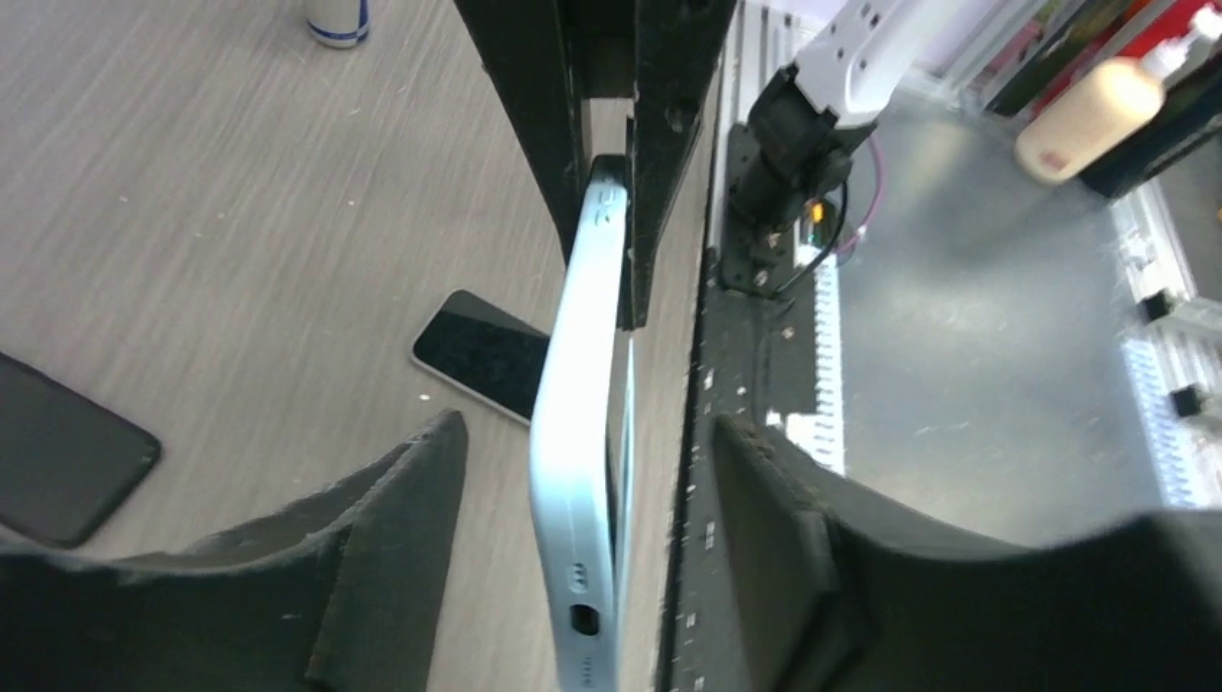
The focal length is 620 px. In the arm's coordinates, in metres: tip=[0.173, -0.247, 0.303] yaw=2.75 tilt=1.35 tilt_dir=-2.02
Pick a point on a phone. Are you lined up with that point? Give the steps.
Phone: pixel (477, 346)
Going straight down, the gripper lands at: (503, 576)
Offset right in the picture ≈ -0.031 m
Offset up in the picture ≈ 0.159 m
Picture right, in the arm's axes = (cos(yaw), sin(yaw)) = (cos(2.75), sin(2.75)) = (-0.924, 0.382)
Picture up, in the arm's axes = (-sin(yaw), cos(yaw)) = (-0.382, -0.924)
Move = offset right * picture right + offset up * picture up = -0.031 * (-0.924, 0.382) + 0.159 * (-0.382, -0.924) = (-0.032, -0.159) m
Target = tip + move = (0.173, -0.247) + (-0.032, -0.159) = (0.141, -0.406) m
Distance to move = sqrt((-0.032)^2 + (-0.159)^2) = 0.162 m
Lined up (within 0.02 m)? 0.162 >= 0.02, so no
